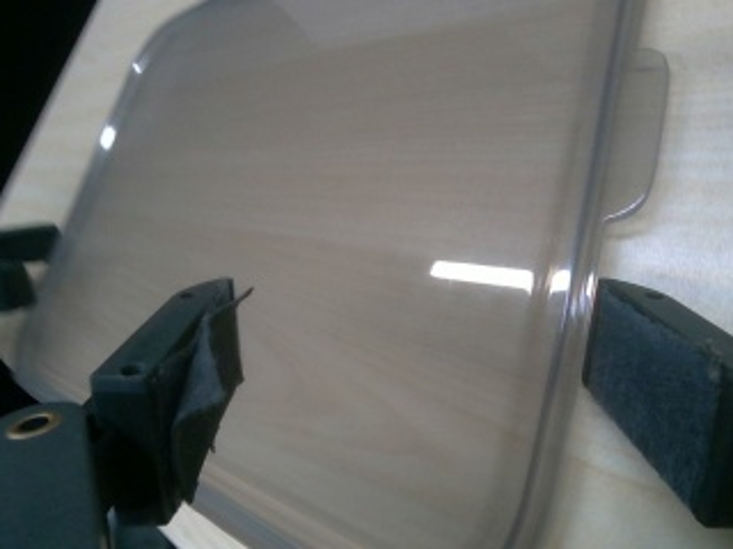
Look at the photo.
the point at 392,225 z distance from camera (centimetres) = 16.2
d(the point at 360,245, the point at 195,213) (centimetres) = 10.9
nearest to cam (the point at 195,213|the point at 418,241) = point at 418,241
depth gap the point at 360,245 vs the point at 617,207 (centimetres) = 5.0
dist the point at 617,207 to the point at 418,241 (centimetres) = 5.7
the point at 280,408 ↔ the point at 521,325 distance (centimetres) = 8.5
